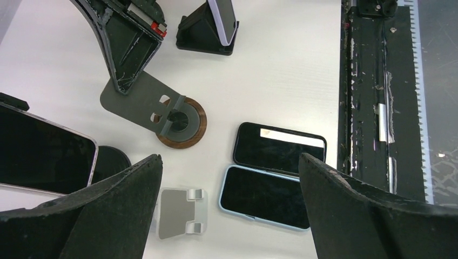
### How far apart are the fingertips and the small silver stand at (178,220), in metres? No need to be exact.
0.21 metres

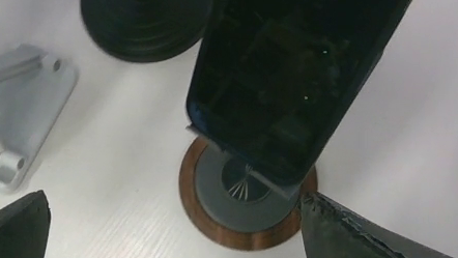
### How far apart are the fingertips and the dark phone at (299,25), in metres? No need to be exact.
0.09 metres

